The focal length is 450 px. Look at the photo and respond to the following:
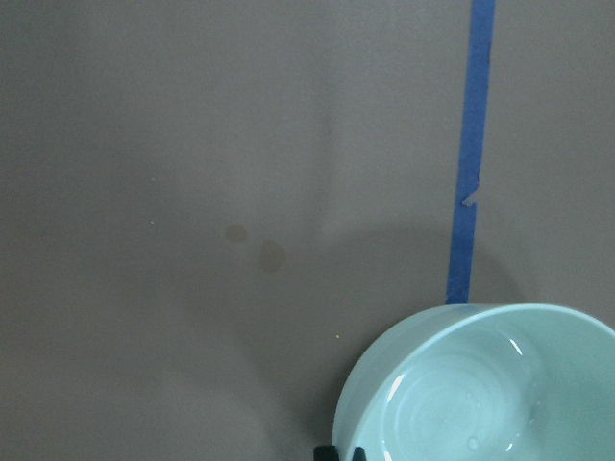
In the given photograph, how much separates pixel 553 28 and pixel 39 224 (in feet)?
0.69

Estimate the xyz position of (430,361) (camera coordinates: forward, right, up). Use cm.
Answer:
(18.3, 5.1, -5.3)

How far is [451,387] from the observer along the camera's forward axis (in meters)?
0.18

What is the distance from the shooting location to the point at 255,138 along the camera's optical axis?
16.5cm

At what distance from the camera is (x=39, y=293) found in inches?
6.30

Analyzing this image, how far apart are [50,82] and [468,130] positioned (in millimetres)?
155

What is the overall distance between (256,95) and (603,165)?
0.15 metres

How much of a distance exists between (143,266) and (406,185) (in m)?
0.10

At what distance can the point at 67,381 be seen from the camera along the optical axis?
165 millimetres

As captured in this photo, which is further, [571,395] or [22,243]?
[571,395]

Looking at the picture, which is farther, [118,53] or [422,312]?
[422,312]

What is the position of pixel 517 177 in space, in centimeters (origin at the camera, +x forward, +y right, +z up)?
(18.3, 8.6, 2.3)

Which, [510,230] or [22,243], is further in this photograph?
[510,230]

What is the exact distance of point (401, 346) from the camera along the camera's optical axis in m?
0.17

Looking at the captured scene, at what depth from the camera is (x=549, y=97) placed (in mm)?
181

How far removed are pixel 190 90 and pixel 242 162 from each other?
0.03 meters

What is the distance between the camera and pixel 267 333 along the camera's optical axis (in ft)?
0.57

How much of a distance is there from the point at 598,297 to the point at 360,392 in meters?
0.12

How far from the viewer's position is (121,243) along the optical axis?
0.533 ft

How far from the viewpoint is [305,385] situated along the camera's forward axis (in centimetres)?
17.9

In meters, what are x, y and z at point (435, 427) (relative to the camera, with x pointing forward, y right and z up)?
(0.187, 0.054, -0.082)
